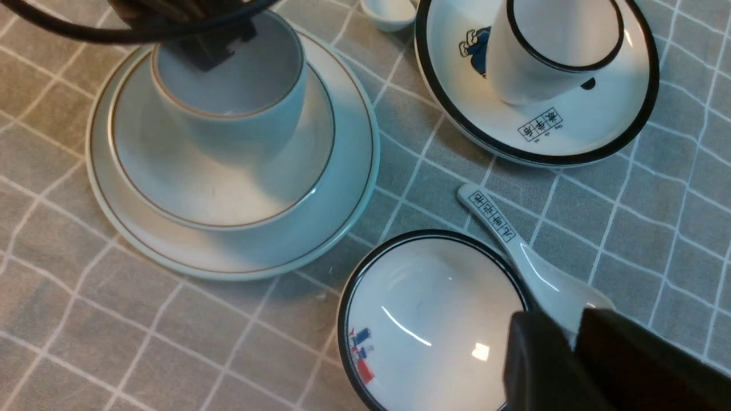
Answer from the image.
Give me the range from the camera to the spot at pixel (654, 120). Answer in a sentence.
The estimated depth of the spot at pixel (654, 120) from the camera is 16.4 inches.
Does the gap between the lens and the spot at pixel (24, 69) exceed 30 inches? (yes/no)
No
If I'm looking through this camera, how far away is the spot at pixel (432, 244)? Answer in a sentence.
The spot at pixel (432, 244) sits 12.0 inches from the camera.
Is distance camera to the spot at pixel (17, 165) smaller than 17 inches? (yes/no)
Yes
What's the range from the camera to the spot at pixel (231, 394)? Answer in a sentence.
From where the picture was taken, the spot at pixel (231, 394) is about 12.2 inches away.
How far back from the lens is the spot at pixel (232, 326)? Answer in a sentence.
The camera's distance to the spot at pixel (232, 326) comes out to 12.6 inches.
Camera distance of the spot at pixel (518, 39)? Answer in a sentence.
The picture puts the spot at pixel (518, 39) at a depth of 12.3 inches.
